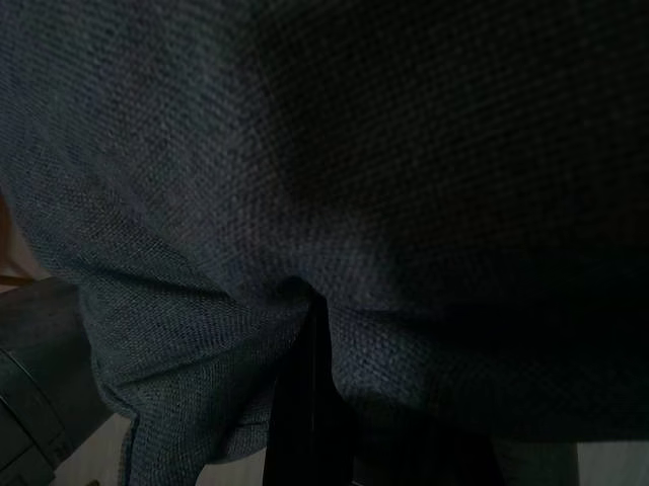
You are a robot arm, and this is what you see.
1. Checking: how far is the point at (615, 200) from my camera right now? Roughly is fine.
Depth: 2 in.
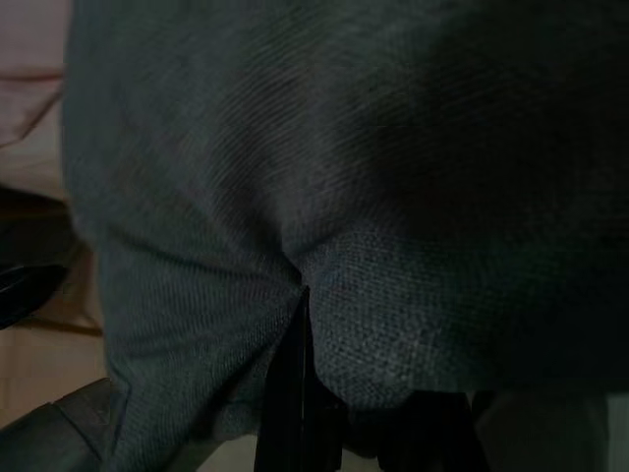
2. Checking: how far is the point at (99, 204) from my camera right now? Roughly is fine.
Depth: 5 in.
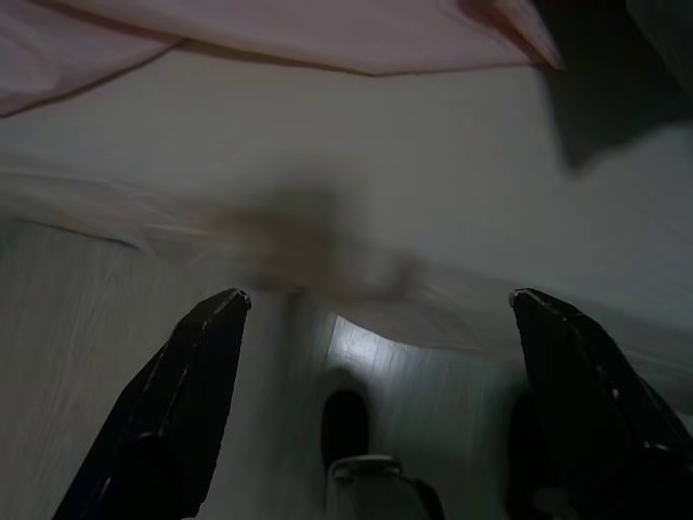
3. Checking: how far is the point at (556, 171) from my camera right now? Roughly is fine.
Depth: 9 in.
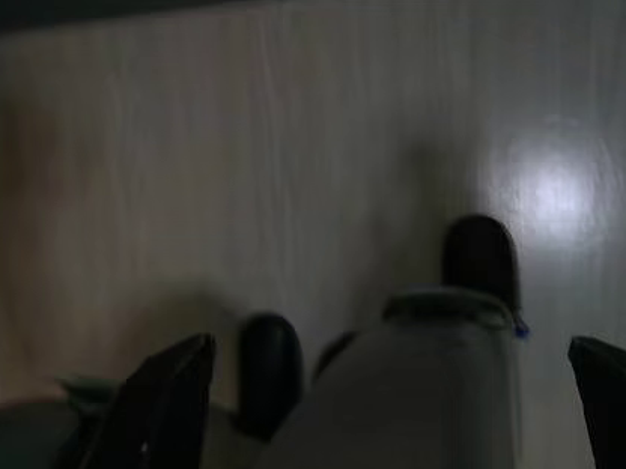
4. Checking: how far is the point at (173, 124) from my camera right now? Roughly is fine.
Depth: 25 in.
